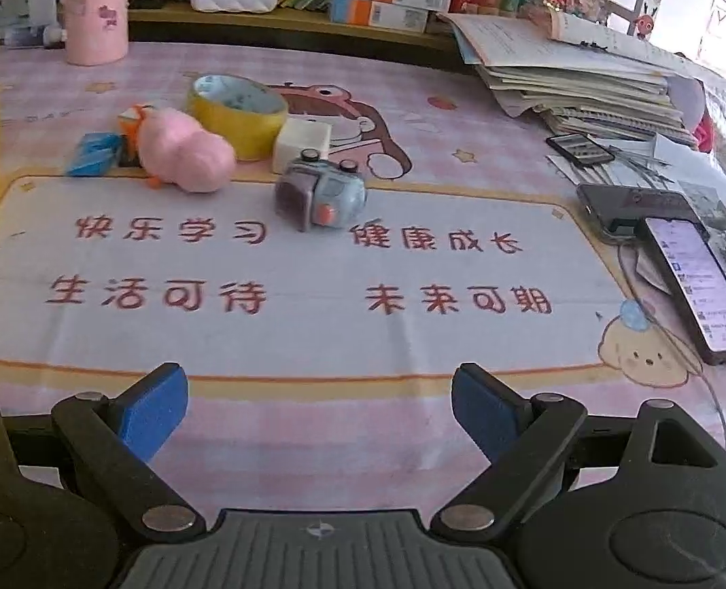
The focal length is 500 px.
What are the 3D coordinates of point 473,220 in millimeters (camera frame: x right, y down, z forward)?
(92, -60, 412)

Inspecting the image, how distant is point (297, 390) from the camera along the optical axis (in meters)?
0.264

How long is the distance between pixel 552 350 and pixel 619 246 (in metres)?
0.175

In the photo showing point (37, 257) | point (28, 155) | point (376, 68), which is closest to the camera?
point (37, 257)

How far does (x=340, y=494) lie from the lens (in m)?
0.226

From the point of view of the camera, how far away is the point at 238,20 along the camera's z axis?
2.067 feet

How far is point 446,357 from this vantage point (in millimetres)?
300

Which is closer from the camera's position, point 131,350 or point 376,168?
point 131,350

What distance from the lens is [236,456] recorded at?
0.229m

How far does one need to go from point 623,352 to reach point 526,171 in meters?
0.239

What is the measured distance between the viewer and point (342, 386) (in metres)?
0.271

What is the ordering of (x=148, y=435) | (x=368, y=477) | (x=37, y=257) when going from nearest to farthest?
(x=148, y=435) → (x=368, y=477) → (x=37, y=257)

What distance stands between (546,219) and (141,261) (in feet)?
1.117

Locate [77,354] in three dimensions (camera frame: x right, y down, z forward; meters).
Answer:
(-0.154, 0.036, 0.245)

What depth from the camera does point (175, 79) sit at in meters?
0.523

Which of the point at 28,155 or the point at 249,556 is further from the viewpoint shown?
the point at 28,155

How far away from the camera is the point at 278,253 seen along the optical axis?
0.337 m

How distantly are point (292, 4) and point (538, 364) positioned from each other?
0.647 m

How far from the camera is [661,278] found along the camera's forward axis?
39.5 centimetres

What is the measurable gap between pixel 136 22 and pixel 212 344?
0.604 metres

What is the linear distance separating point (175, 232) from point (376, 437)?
0.196 metres

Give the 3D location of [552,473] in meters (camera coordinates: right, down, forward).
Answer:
(0.030, 0.028, 0.072)

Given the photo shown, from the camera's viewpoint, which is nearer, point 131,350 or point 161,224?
point 131,350
